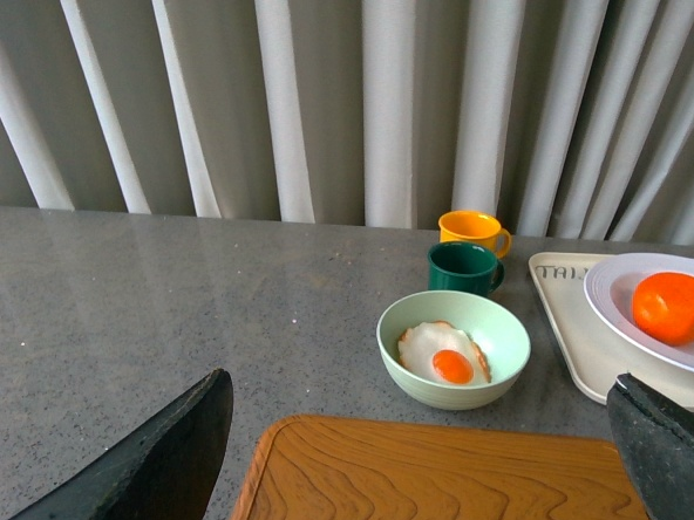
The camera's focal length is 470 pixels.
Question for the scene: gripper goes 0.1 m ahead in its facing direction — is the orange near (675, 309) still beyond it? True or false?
True.
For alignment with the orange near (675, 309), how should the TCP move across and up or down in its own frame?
28.1 cm to the right / 17.2 cm down.
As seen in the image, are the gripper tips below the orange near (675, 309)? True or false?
True.
